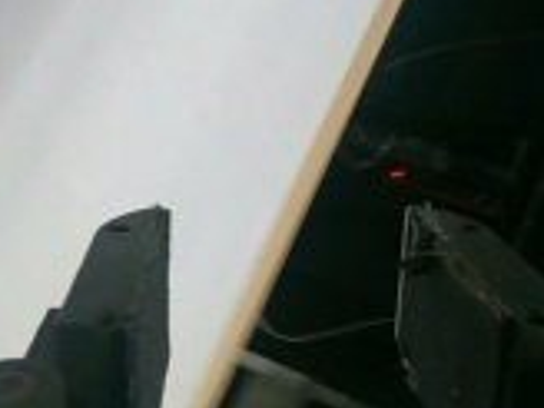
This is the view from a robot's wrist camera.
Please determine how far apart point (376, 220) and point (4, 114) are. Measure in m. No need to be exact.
1.68 m

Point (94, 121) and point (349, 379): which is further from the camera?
point (349, 379)

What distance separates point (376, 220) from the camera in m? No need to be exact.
1.87 m

